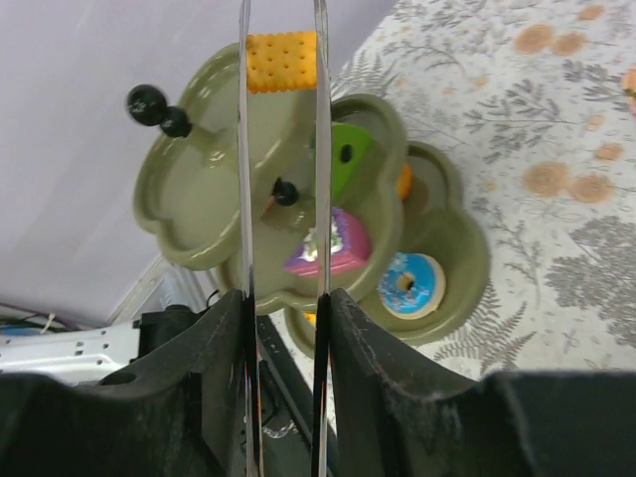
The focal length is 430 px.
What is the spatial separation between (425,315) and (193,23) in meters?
0.496

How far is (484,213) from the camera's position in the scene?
1.504ft

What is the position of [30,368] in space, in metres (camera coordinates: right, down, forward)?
(-0.315, 0.142, 0.444)

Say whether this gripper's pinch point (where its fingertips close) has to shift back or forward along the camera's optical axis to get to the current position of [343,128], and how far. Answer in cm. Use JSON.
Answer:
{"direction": "forward", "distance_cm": 22.8}

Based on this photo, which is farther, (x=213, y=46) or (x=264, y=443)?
(x=213, y=46)

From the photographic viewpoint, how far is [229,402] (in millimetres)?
94

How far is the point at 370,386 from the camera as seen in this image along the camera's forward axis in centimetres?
6.8

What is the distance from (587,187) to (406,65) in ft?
0.989

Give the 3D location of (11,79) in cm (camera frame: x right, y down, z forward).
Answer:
(-39.3, -20.3, 52.2)

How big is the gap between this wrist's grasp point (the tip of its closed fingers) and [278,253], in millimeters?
261

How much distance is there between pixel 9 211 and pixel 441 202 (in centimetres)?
61.3

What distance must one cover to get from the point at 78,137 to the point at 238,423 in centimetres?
62.3

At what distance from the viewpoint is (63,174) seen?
2.037 ft

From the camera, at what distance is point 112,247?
73.5cm

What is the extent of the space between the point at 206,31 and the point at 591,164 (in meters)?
0.509

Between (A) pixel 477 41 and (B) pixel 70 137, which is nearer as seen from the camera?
(A) pixel 477 41

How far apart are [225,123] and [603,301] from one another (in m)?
0.344

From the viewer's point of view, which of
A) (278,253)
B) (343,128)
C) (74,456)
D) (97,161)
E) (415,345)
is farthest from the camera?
(97,161)

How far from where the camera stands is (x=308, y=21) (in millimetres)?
673

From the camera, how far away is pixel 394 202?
348 mm

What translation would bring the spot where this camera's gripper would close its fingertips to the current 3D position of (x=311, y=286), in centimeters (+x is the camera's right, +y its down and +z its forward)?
(0.5, 2.1, 21.9)

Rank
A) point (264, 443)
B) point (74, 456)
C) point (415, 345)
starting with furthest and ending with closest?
point (264, 443)
point (415, 345)
point (74, 456)

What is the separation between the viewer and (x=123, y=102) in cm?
60.5

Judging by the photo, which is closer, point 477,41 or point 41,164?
point 477,41

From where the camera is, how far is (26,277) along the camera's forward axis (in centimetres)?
68.9

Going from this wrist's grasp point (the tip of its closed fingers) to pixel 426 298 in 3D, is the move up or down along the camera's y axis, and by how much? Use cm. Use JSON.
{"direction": "down", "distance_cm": 3.9}

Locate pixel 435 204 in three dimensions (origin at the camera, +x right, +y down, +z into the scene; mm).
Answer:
(130, -38, 490)
